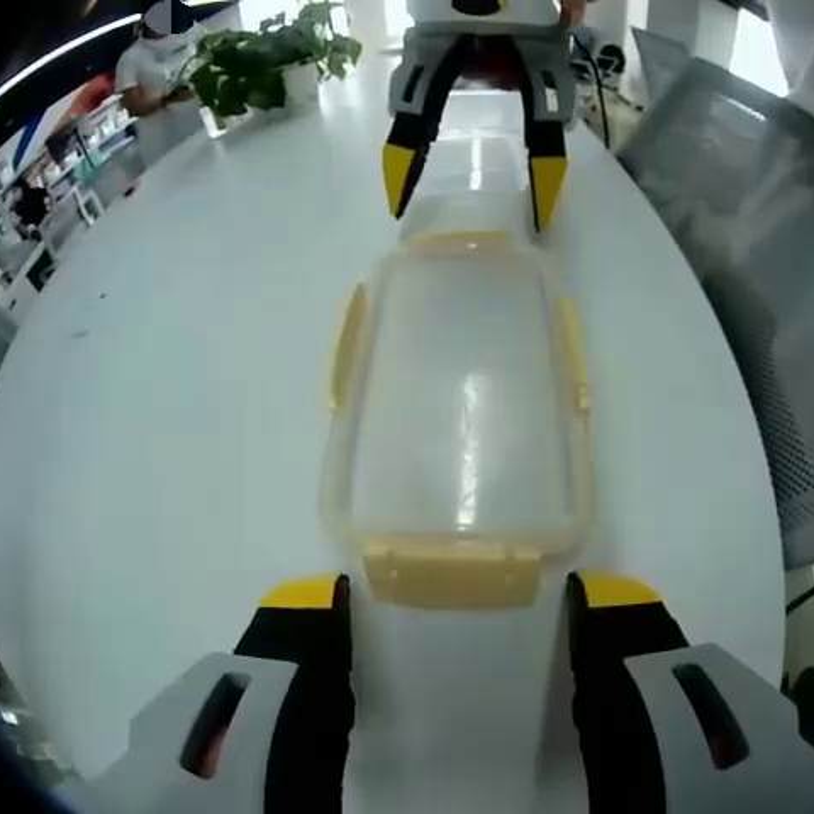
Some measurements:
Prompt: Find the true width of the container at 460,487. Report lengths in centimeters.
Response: 11.8 centimetres

